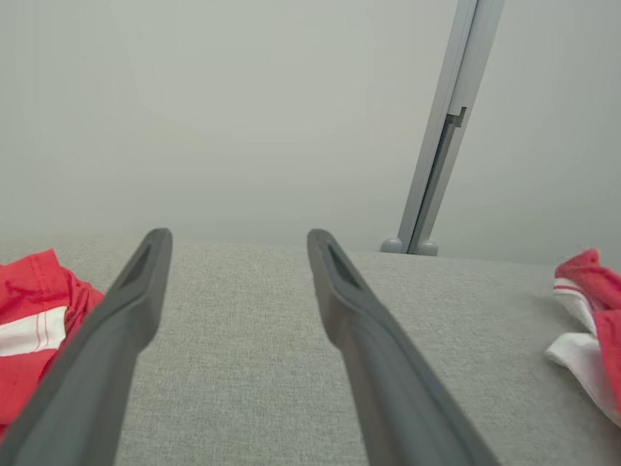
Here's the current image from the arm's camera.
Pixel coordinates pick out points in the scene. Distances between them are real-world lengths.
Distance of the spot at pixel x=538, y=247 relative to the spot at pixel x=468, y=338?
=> 577 mm
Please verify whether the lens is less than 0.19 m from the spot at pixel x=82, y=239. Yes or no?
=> no
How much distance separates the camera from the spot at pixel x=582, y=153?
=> 703 mm
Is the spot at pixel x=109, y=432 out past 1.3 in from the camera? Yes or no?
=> yes
